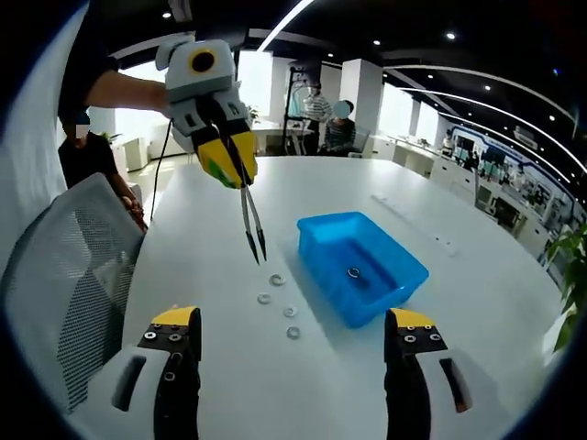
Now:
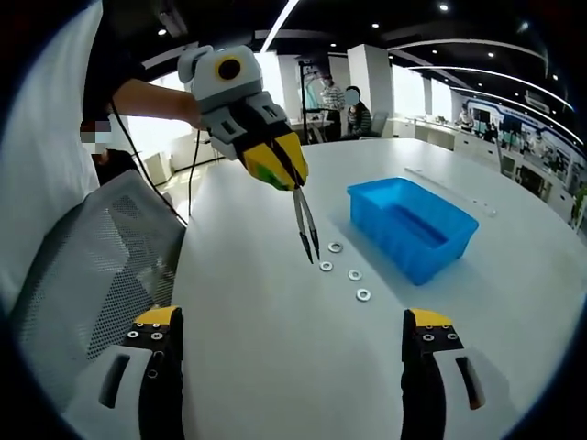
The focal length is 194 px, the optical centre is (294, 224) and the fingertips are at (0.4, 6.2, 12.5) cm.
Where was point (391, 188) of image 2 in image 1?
[346, 222]
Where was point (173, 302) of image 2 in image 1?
[128, 309]
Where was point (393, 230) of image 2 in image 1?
[334, 273]
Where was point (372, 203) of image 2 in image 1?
[319, 243]
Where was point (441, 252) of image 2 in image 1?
[378, 305]
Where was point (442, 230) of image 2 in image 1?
[393, 274]
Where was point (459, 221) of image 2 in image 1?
[411, 268]
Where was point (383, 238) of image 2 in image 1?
[325, 278]
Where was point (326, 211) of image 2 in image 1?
[278, 238]
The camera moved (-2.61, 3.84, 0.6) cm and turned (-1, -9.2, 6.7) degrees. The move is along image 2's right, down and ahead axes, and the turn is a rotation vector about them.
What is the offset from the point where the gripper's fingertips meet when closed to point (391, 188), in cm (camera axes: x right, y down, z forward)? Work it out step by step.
Same point in image 1: (346, 222)
Lens distortion: too large to triangulate
Depth by eye ≈ 29.4 cm
Right of the camera ≈ 16.2 cm
Down from the camera ≈ -6.0 cm
Offset = (right, down, depth) - fingertips = (16.2, -6.0, 29.4) - (0.4, 6.2, 12.5) = (15.8, -12.2, 16.9) cm
Between the fingers? no
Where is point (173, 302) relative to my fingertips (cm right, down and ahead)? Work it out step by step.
Same point in image 1: (128, 309)
Lens distortion: too large to triangulate
Depth by eye ≈ 18.4 cm
Right of the camera ≈ -14.3 cm
Down from the camera ≈ 9.2 cm
Offset = (right, down, depth) - fingertips = (-14.3, 9.2, 18.4) - (0.4, 6.2, 12.5) = (-14.7, 3.0, 5.9) cm
Between the fingers? no
